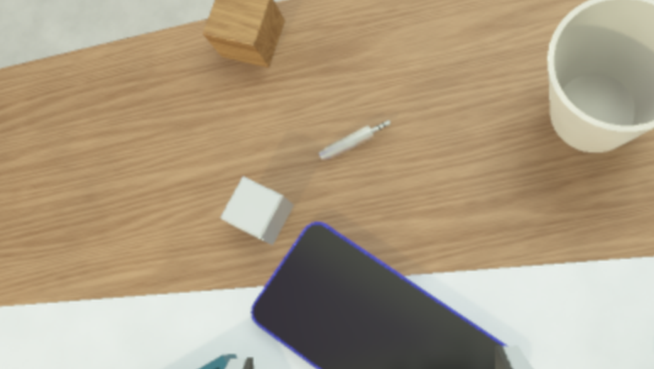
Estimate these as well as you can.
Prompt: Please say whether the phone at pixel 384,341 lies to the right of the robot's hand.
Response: Yes

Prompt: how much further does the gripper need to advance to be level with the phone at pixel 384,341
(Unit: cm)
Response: 23.1

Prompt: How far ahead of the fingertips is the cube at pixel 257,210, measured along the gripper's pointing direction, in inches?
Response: 10.1

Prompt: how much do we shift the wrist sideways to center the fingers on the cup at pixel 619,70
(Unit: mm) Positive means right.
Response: +160

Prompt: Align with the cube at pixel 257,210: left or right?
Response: left

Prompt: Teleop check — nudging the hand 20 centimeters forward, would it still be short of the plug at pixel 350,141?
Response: Yes

